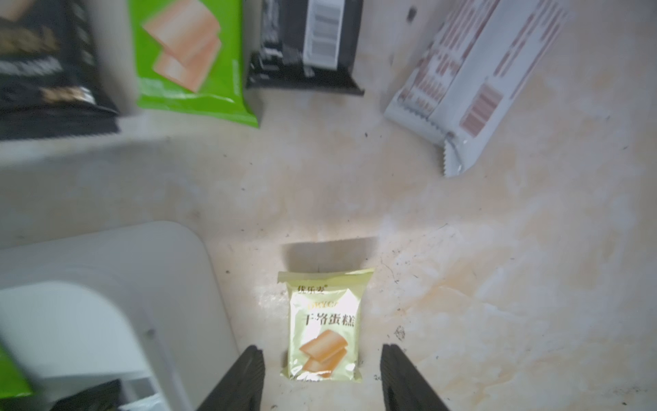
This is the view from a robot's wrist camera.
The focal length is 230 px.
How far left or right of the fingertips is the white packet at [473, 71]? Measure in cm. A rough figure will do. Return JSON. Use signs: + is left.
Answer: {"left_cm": -7}
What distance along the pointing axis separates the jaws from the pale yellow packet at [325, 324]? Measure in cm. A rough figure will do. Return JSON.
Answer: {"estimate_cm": 3}
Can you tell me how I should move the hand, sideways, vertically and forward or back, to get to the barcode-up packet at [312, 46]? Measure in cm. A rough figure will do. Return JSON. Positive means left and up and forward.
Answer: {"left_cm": 1, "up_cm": 10, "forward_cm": 5}
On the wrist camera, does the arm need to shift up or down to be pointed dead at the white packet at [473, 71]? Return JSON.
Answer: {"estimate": "up"}
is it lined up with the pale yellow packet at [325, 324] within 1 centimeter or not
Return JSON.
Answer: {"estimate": false}
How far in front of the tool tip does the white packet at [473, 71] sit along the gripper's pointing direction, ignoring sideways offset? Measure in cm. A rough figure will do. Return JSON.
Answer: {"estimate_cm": 6}
